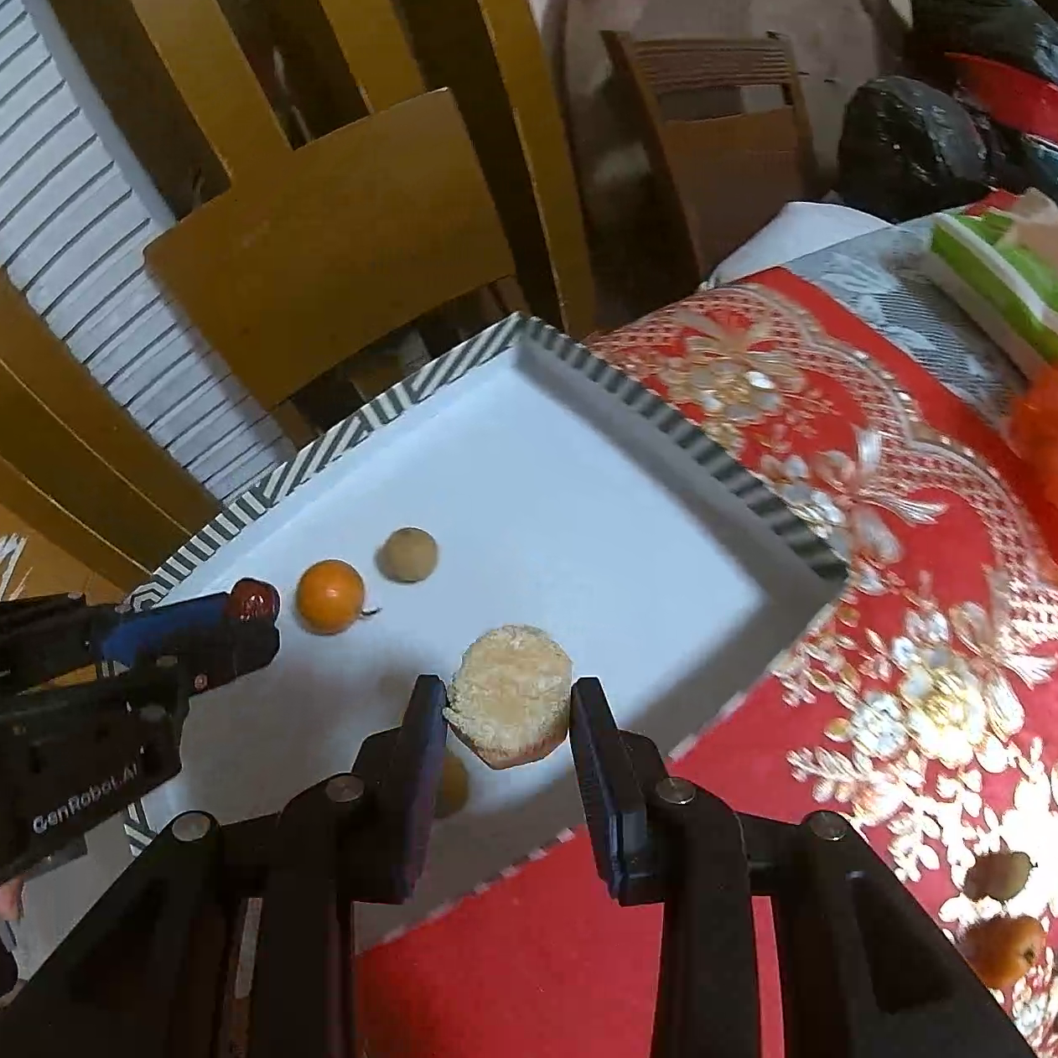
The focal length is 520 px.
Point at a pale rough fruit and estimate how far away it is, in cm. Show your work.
Pixel: (406, 559)
Endpoints: (407, 527), (407, 582)
Span in the image = 582 - 527 = 55 px
True span ≈ 2.5 cm
Distance from the camera = focal length · true span / span in the image = 520 · 2.5 / 55 = 23.6 cm
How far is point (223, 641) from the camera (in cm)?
15.0
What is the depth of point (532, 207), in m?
0.605
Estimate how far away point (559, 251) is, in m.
0.683
